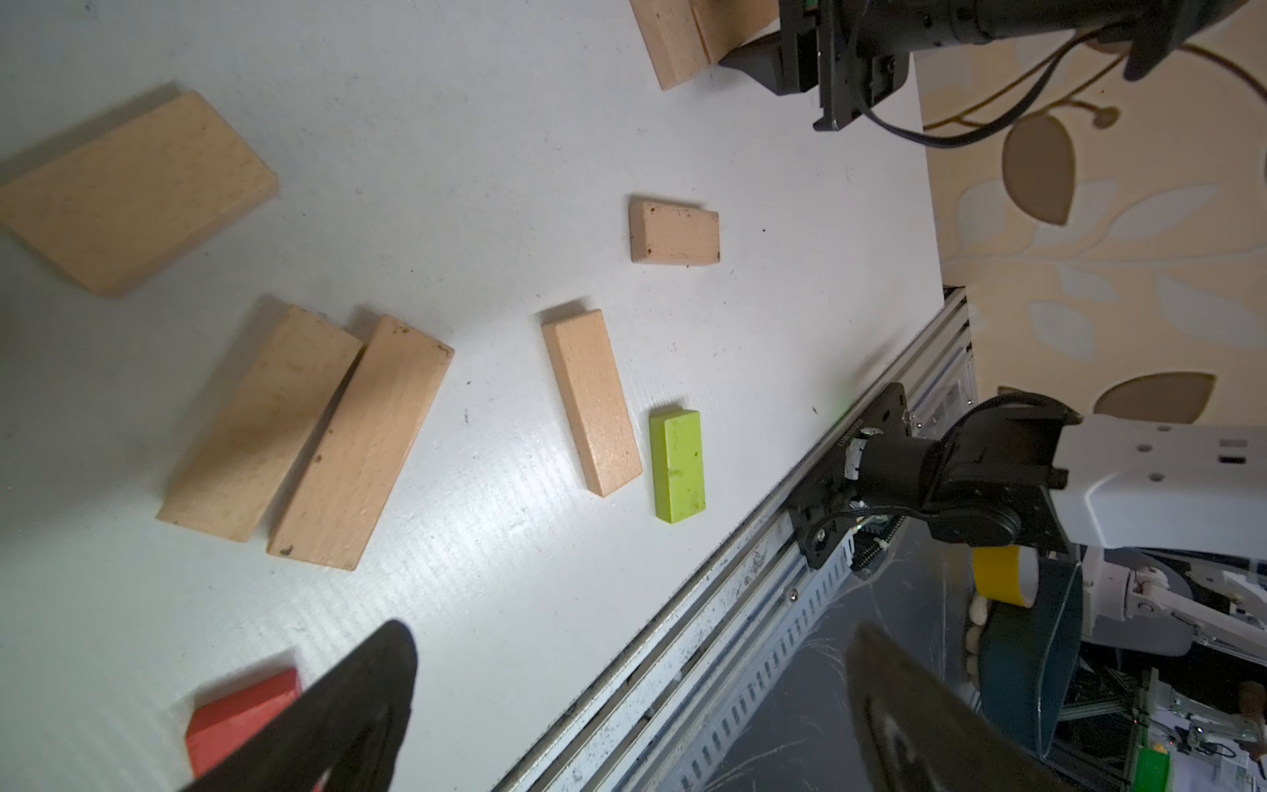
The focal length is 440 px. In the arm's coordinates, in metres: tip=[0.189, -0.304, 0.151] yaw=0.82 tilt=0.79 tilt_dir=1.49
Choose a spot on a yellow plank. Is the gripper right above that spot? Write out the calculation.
Yellow plank: pixel (323, 532)
Where the gripper would land: (450, 511)
Error right in the picture ≈ -0.047 m
Error up in the picture ≈ 0.004 m
Picture right, in the arm's axes = (cos(yaw), sin(yaw)) = (cos(0.82), sin(0.82)) = (0.682, 0.731)
Picture up, in the arm's axes = (-sin(yaw), cos(yaw)) = (-0.731, 0.682)
Move = error right × picture right + error up × picture up = -0.047 × (0.682, 0.731) + 0.004 × (-0.731, 0.682) = (-0.035, -0.032) m
Target = tip + move = (0.189, -0.304) + (-0.035, -0.032) = (0.154, -0.336) m
Length of the move = √((-0.035)² + (-0.032)²) = 0.047 m
Lined up (within 0.02 m)? 0.047 ≥ 0.02, so no
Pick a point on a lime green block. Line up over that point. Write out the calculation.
Lime green block: pixel (675, 427)
Where the gripper would land: (450, 511)
Error right in the picture ≈ 0.122 m
Error up in the picture ≈ 0.030 m
Picture right, in the arm's axes = (cos(yaw), sin(yaw)) = (cos(0.82), sin(0.82)) = (0.682, 0.731)
Picture up, in the arm's axes = (-sin(yaw), cos(yaw)) = (-0.731, 0.682)
Move = error right × picture right + error up × picture up = 0.122 × (0.682, 0.731) + 0.030 × (-0.731, 0.682) = (0.061, 0.110) m
Target = tip + move = (0.189, -0.304) + (0.061, 0.110) = (0.250, -0.194) m
Length of the move = √(0.061² + 0.110²) = 0.126 m
Lined up to begin with (within 0.02 m)? 0.126 ≥ 0.02, so no
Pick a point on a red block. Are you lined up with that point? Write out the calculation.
Red block: pixel (231, 719)
Where the gripper would land: (450, 511)
Error right in the picture ≈ -0.074 m
Error up in the picture ≈ -0.051 m
Picture right, in the arm's axes = (cos(yaw), sin(yaw)) = (cos(0.82), sin(0.82)) = (0.682, 0.731)
Picture up, in the arm's axes = (-sin(yaw), cos(yaw)) = (-0.731, 0.682)
Move = error right × picture right + error up × picture up = -0.074 × (0.682, 0.731) + (-0.051) × (-0.731, 0.682) = (-0.013, -0.089) m
Target = tip + move = (0.189, -0.304) + (-0.013, -0.089) = (0.176, -0.393) m
Length of the move = √((-0.013)² + (-0.089)²) = 0.090 m
Lined up (within 0.02 m)? 0.090 ≥ 0.02, so no
